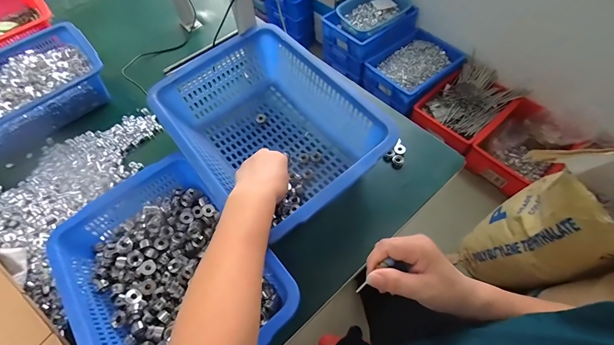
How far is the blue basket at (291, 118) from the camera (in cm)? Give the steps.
Edges: (201, 55), (340, 194)
Real size ≈ 33.9 cm
Size in pixels = √((340 − 201)² + (194 − 55)²) = 197 px
Focal length ≈ 300 px
Distance = focal length × real size / size in pixels = 300 × 33.9 / 197 = 51.6 cm
